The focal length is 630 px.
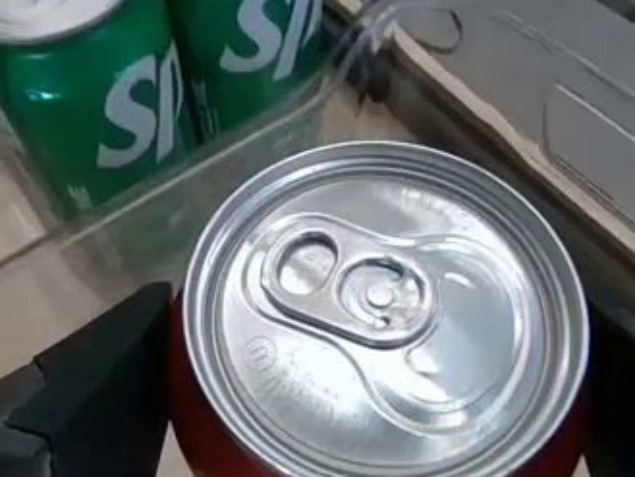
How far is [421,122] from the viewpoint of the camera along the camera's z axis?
30.6 cm

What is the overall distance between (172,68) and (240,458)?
0.151m

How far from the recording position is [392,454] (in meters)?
0.078

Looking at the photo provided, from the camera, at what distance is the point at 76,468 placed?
0.216 ft

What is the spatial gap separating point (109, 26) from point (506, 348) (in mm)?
142

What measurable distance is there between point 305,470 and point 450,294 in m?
0.031

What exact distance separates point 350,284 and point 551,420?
0.031 m

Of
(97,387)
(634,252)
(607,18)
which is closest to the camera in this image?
(97,387)

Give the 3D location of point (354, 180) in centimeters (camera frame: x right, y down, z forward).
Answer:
(0.6, -0.9, 9.9)

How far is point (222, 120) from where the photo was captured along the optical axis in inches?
9.69

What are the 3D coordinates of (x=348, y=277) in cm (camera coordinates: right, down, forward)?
(0.4, 0.5, 9.0)

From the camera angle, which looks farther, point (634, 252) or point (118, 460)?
point (634, 252)

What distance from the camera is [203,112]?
0.797 ft

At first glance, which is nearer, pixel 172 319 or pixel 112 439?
pixel 112 439

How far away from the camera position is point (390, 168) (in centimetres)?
10.0

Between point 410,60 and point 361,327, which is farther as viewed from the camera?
point 410,60

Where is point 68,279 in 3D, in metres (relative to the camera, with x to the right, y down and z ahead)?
(-0.107, 0.017, 0.264)

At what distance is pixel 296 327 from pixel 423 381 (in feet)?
0.059

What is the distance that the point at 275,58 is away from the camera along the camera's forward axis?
0.228m

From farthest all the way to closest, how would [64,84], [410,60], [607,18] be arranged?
[607,18] → [410,60] → [64,84]

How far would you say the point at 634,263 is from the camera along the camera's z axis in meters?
0.262

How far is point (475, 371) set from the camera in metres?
0.084

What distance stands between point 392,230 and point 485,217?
0.56 inches
